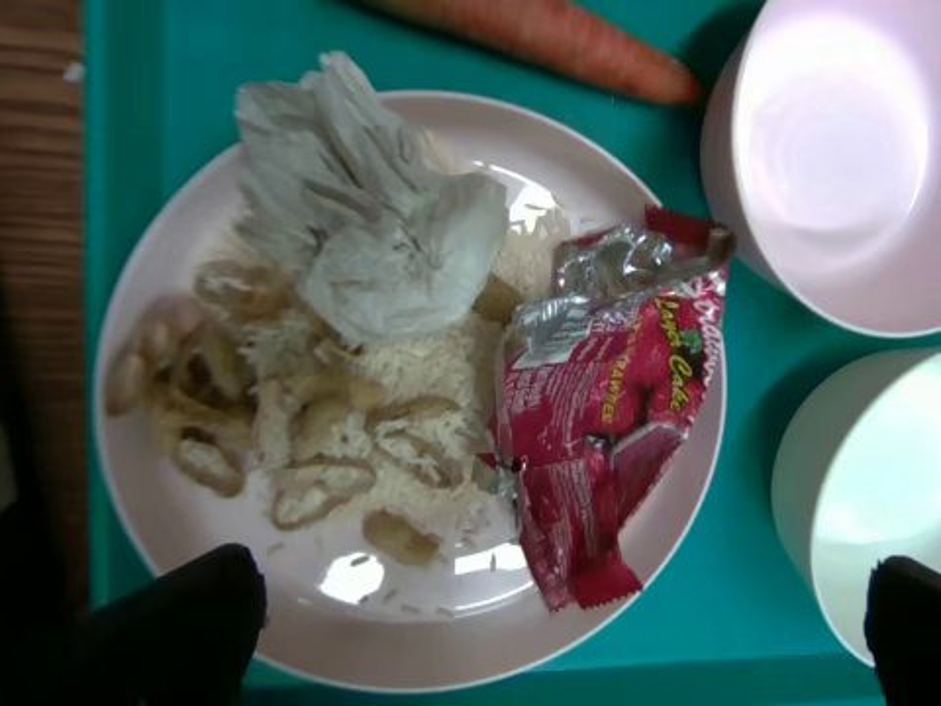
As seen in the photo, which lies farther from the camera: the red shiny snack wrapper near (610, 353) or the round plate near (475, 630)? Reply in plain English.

Of the red shiny snack wrapper near (610, 353) and the round plate near (475, 630), the one farther from the camera is the round plate.

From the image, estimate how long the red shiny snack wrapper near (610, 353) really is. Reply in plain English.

Based on the photo, the length of the red shiny snack wrapper near (610, 353) is estimated at 12.0 centimeters.

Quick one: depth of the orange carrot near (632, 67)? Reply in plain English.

Measured from the camera, the orange carrot near (632, 67) is 19.3 centimeters away.

